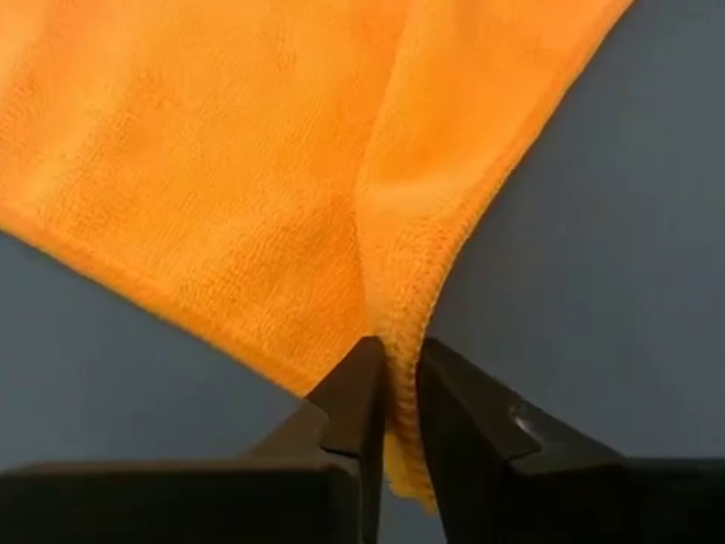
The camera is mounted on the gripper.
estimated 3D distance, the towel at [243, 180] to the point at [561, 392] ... 0.115 m
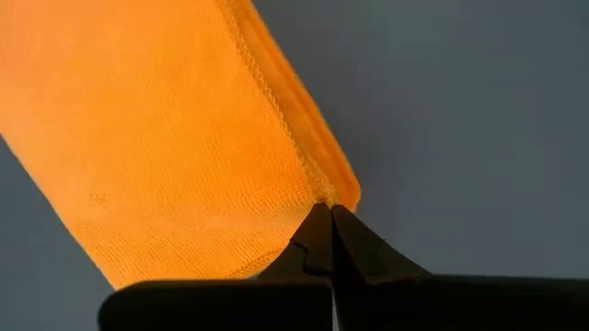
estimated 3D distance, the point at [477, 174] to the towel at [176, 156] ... 0.155 m
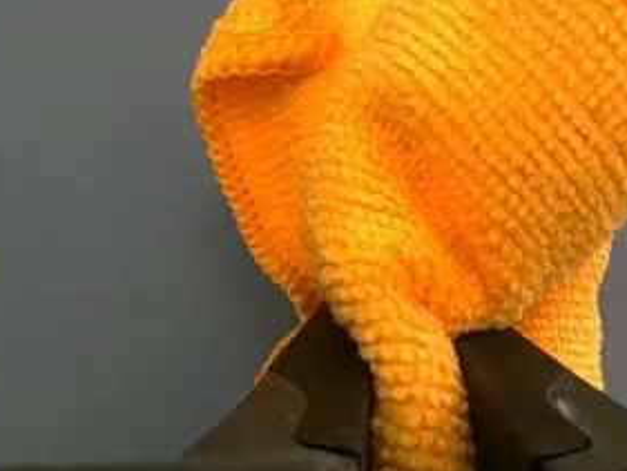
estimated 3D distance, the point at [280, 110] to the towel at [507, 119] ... 0.034 m
